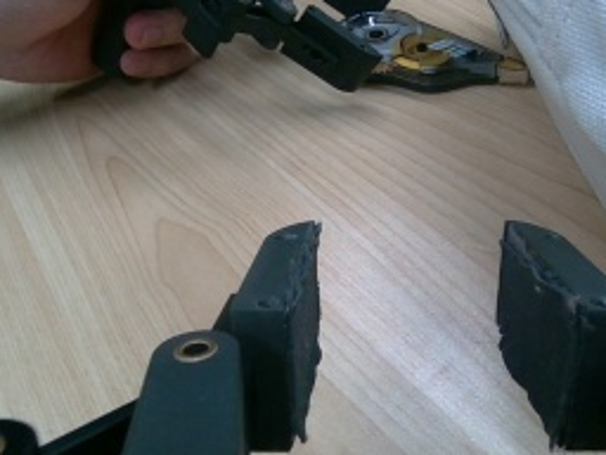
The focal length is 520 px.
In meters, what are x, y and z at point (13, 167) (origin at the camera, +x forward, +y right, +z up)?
(0.272, -0.141, 0.030)

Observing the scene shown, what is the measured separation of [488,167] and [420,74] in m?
0.067

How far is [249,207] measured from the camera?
0.702 feet

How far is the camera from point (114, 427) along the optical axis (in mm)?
69

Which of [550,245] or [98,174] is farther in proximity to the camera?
[98,174]

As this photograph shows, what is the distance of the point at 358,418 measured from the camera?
0.145m

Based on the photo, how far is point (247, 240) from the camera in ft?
0.663

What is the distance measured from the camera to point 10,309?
0.206 m

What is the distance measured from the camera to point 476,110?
0.737 feet

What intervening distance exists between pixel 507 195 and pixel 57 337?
0.558 feet

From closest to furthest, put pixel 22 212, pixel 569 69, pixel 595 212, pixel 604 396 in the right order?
1. pixel 604 396
2. pixel 569 69
3. pixel 595 212
4. pixel 22 212

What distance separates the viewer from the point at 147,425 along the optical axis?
0.058m

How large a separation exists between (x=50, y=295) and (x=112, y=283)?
0.024 meters

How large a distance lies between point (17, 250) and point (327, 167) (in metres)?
0.133

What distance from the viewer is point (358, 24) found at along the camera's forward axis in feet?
0.889

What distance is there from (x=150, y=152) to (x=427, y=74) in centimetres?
13.7

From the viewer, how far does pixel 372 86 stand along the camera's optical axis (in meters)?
0.254

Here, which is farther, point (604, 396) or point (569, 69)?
point (569, 69)

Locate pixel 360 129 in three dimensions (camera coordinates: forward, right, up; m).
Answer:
(0.233, 0.027, 0.045)

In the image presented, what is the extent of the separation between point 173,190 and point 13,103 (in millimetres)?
150

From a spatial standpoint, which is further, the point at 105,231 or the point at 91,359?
the point at 105,231

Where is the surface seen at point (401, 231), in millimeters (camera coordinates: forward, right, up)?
(187, 37, -1)

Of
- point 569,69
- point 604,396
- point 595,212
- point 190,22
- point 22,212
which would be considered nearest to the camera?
point 604,396
